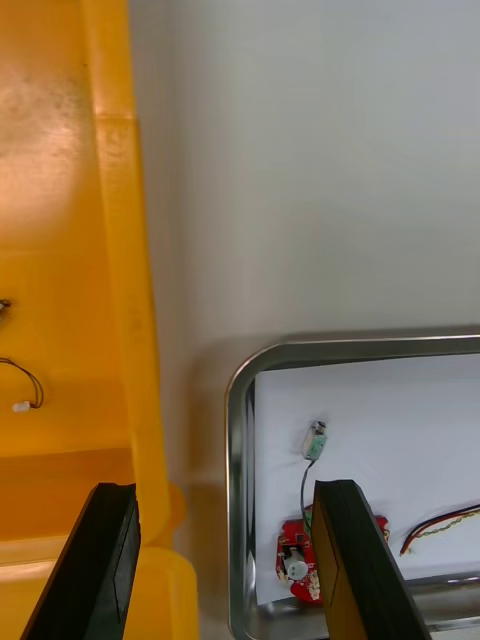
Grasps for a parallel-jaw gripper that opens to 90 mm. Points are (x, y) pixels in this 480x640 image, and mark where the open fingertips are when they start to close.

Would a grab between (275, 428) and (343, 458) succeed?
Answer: Yes

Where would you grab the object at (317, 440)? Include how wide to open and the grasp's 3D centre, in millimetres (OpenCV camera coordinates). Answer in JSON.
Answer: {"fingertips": [[292, 432], [332, 447]], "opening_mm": 33, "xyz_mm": [59, 92, 279]}

